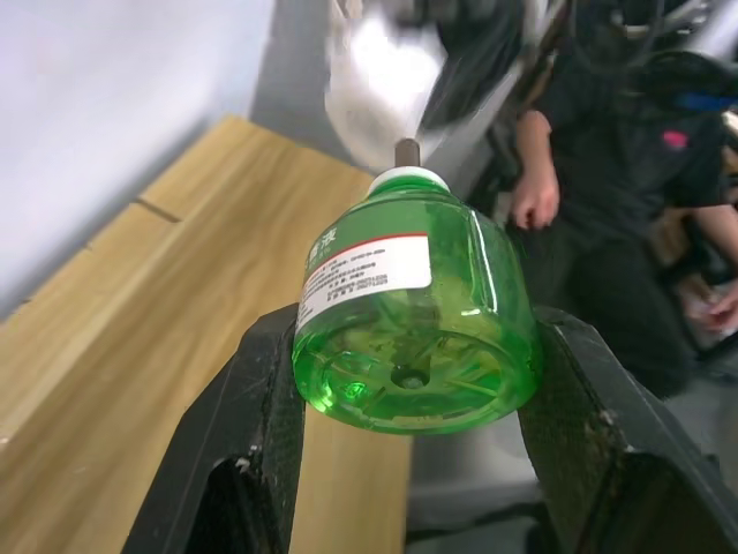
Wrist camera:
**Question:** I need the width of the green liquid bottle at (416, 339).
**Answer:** I'd put it at 1.5 inches.

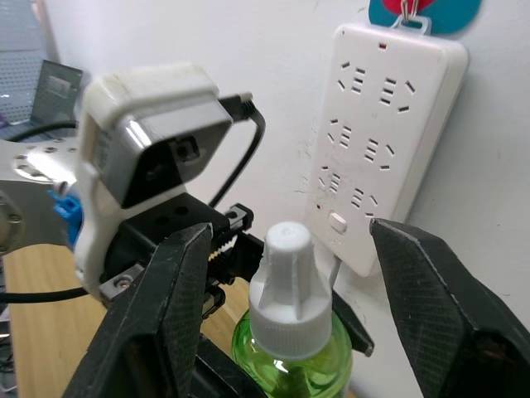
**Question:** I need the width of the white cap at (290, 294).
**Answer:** I'd put it at 1.1 inches.

